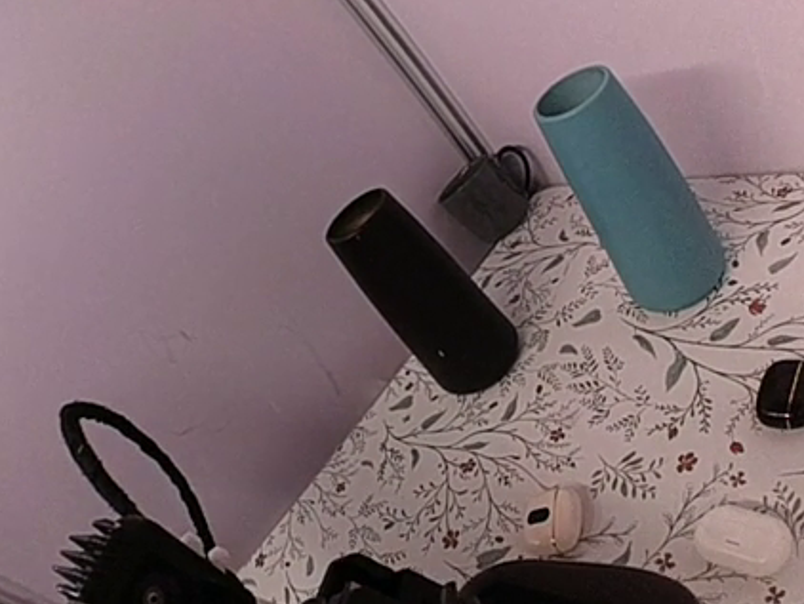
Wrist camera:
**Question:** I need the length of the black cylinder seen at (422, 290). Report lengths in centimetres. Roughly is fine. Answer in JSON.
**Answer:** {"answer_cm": 22}

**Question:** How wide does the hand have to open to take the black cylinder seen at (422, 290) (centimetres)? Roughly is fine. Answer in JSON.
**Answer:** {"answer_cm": 8}

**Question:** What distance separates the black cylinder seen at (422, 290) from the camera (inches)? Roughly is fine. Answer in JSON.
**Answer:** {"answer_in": 23}

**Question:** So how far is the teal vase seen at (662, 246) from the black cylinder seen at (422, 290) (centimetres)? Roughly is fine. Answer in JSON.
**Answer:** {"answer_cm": 21}

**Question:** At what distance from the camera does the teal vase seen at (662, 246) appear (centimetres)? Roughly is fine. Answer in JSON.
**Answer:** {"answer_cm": 50}

